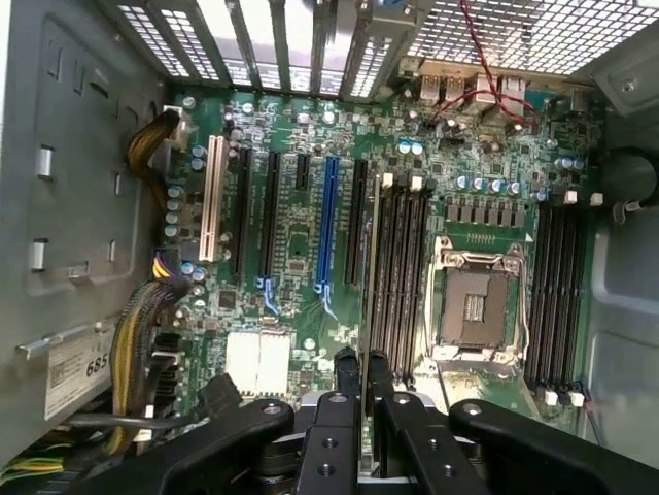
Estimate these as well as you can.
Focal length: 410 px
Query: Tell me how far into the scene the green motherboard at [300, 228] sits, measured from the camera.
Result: About 29.6 centimeters.
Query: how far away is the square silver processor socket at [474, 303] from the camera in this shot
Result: About 30.5 centimeters.
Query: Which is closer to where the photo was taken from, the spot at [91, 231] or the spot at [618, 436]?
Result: The spot at [91, 231].
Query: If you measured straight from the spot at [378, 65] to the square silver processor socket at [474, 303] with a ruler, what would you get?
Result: About 18.2 centimeters.
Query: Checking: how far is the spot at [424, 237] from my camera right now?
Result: About 29.6 centimeters.
